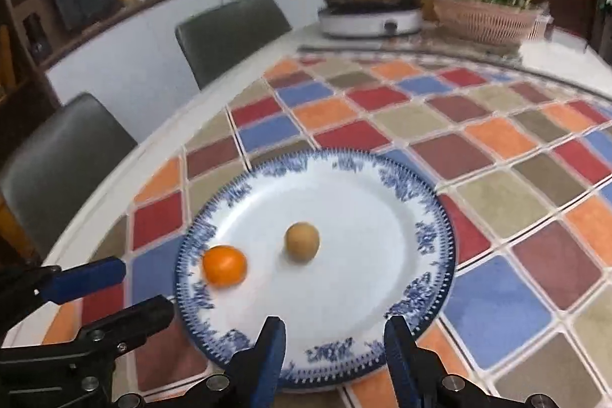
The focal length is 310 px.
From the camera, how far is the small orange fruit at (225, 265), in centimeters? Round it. 21 cm.
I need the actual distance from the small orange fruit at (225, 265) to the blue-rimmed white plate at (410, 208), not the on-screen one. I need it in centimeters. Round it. Somewhere around 15 cm.
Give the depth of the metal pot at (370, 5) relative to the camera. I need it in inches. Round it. Maybe 20 in.
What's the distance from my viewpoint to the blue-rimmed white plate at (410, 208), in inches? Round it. The camera is 9 in from the blue-rimmed white plate at (410, 208).
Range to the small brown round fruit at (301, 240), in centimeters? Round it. Approximately 22 cm.
